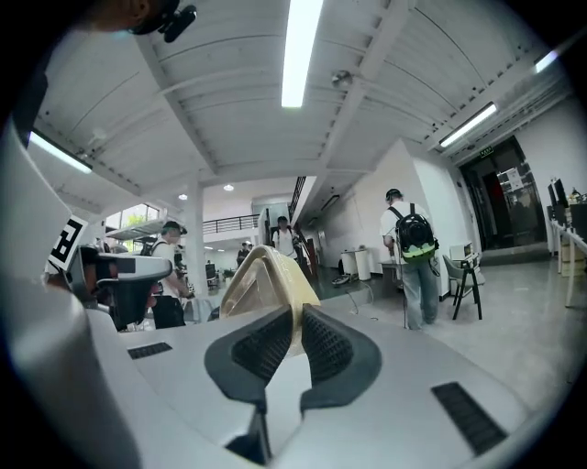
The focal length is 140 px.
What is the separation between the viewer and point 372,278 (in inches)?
132.18

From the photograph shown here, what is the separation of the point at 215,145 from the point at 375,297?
4148mm

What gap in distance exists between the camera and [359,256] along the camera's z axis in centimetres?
338.1

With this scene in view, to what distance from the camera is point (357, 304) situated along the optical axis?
2474 millimetres

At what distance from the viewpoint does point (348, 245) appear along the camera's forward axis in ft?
15.94

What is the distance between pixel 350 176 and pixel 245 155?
9.236 feet

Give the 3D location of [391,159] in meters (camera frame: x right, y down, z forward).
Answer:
(2.023, -1.645, 2.421)

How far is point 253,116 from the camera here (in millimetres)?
1565

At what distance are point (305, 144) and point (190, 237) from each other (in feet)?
8.91

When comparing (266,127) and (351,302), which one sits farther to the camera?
(351,302)

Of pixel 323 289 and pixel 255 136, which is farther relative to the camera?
pixel 323 289

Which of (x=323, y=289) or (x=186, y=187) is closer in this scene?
(x=186, y=187)

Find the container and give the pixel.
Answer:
[261,279]

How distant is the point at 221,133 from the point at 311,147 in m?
1.60

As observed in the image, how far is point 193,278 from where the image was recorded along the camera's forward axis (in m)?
2.13

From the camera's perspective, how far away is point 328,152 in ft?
7.63

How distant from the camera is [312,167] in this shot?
2.73m

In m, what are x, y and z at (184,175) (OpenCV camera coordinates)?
(-2.346, -1.295, 2.343)
